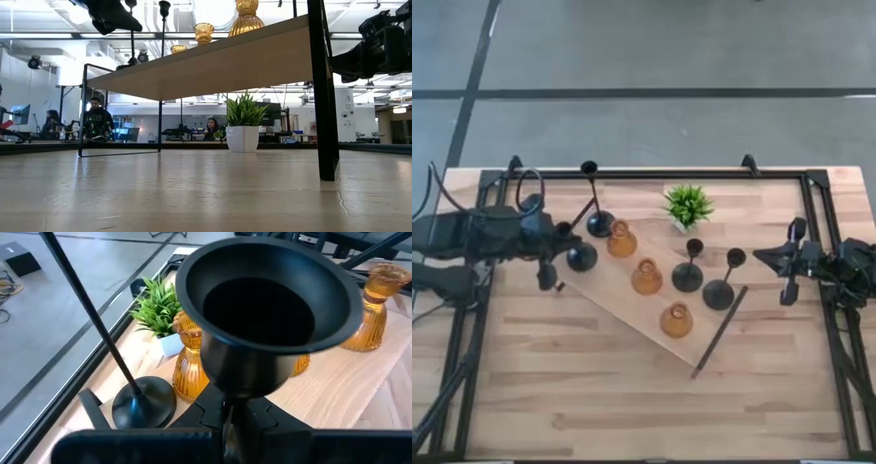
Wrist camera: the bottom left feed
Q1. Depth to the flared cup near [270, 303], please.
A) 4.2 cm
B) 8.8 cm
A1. B

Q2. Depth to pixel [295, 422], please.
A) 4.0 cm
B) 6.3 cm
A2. B

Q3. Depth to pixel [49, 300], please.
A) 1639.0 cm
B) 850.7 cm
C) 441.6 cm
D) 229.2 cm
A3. D

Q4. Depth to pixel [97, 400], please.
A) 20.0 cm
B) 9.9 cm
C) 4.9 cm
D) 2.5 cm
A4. A

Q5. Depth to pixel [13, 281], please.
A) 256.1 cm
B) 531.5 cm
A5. A

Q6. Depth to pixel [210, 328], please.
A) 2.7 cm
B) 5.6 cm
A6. B

